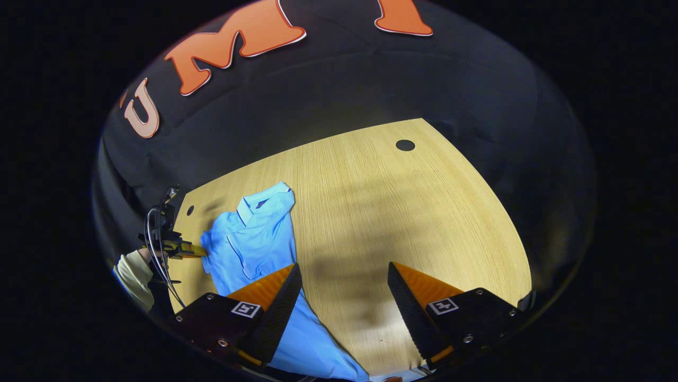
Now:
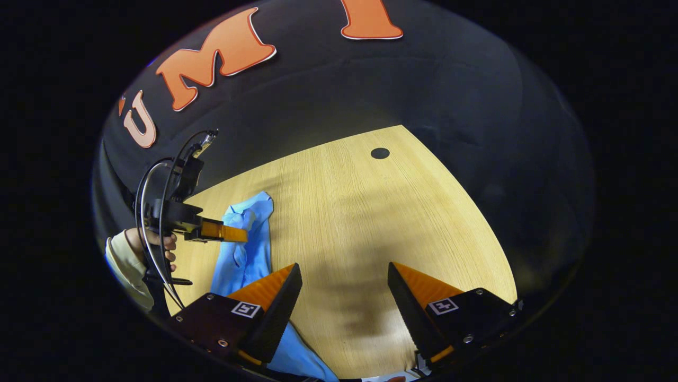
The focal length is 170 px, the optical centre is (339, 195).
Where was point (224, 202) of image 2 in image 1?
[236, 193]
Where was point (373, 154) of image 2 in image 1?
[398, 145]
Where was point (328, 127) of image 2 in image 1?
[351, 116]
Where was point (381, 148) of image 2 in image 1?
[405, 140]
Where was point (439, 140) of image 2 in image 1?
[457, 135]
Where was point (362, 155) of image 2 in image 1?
[387, 146]
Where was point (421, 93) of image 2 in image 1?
[444, 88]
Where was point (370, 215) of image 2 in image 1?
[403, 208]
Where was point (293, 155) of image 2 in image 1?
[311, 144]
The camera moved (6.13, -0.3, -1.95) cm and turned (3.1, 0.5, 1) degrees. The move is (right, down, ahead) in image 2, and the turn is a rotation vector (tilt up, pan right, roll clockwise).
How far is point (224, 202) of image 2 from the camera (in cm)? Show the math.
Match in image 1: (236, 193)
Lens distortion: too large to triangulate
Depth: about 51.0 cm
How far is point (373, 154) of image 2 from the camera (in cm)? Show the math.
Match in image 1: (398, 145)
Lens distortion: too large to triangulate
Depth: about 46.2 cm
